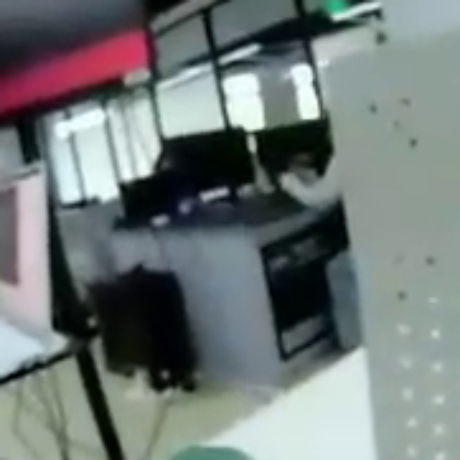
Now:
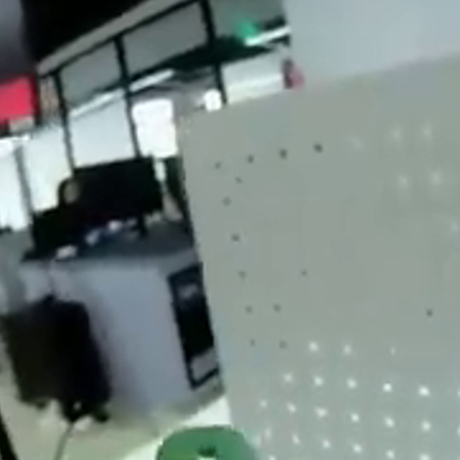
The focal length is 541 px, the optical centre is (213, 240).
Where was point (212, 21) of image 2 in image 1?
out of view
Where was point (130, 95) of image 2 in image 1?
[219, 68]
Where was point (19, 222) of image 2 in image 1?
[107, 192]
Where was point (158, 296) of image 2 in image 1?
[251, 266]
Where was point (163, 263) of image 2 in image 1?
[256, 233]
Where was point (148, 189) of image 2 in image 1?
[240, 160]
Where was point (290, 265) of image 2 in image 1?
[447, 214]
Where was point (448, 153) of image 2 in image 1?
out of view
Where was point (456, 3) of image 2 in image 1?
out of view
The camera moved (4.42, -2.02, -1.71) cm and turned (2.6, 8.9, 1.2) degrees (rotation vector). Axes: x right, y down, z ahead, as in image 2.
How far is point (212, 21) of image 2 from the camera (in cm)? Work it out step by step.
Same point in image 1: out of view, so can't triangulate
Depth by eye ≈ 402.9 cm
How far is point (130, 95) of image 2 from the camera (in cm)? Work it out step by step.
Same point in image 1: (219, 68)
Lens distortion: too large to triangulate
Depth by eye ≈ 478.0 cm
